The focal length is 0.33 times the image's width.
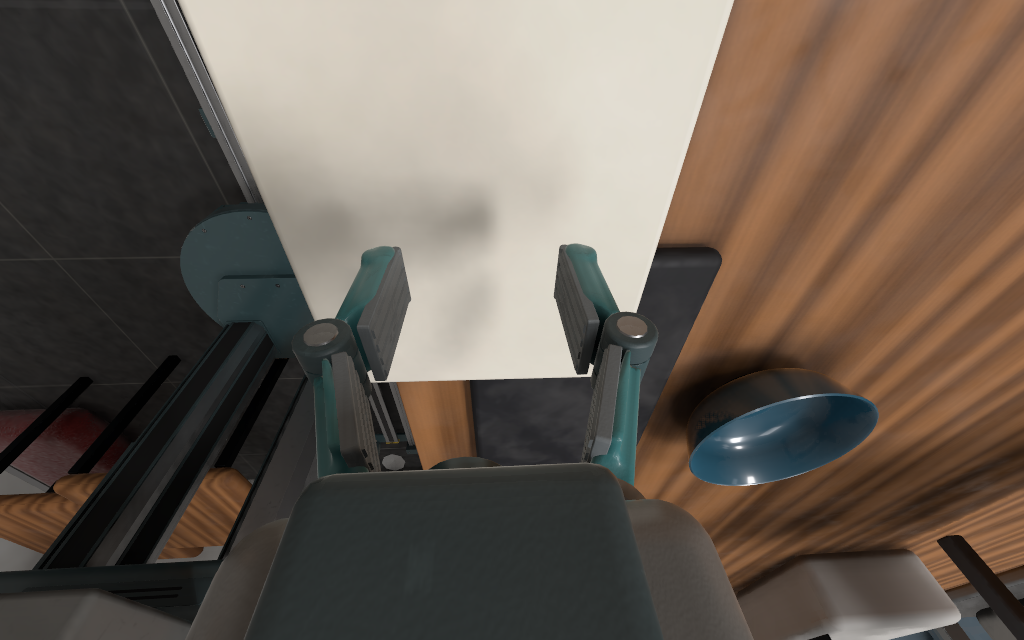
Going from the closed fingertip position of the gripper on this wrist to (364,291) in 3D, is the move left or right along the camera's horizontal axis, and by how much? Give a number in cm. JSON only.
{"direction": "left", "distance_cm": 3.4}

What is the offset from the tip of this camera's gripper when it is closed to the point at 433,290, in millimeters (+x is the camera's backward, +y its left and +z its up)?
(-86, 36, 7)

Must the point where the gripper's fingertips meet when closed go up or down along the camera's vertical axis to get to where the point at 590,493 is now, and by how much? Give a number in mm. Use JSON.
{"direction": "down", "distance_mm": 27}

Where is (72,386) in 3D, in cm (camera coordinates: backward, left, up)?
(-132.2, 157.9, -23.9)

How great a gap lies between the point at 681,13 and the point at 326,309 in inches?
8.96

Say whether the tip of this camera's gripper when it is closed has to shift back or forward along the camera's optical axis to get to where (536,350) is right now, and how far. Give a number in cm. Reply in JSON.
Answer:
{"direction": "forward", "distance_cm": 12.4}

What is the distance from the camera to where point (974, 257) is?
262 mm

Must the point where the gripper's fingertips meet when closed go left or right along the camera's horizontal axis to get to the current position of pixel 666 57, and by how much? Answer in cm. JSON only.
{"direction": "right", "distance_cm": 7.5}

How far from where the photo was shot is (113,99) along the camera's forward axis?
0.797m

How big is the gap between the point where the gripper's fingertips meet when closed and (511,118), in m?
0.084

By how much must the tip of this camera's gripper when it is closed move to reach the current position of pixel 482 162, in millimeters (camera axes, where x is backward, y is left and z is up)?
(-39, 3, 64)

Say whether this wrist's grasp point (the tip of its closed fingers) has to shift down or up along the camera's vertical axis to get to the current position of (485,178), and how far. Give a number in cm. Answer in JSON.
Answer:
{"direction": "up", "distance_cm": 5.8}

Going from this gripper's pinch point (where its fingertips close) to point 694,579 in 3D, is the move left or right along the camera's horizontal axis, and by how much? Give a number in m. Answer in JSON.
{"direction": "right", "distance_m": 0.034}

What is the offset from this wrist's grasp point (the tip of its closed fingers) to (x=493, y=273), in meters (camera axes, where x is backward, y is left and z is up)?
(-0.080, 0.000, 0.016)

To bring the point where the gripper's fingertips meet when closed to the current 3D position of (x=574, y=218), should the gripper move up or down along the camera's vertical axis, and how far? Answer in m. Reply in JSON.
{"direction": "up", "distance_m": 0.043}

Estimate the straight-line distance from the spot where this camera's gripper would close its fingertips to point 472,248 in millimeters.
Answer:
75

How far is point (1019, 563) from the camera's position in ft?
2.948

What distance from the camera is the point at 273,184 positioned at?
0.578 feet

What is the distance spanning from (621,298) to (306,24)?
0.656 ft

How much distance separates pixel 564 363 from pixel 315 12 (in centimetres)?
22.7
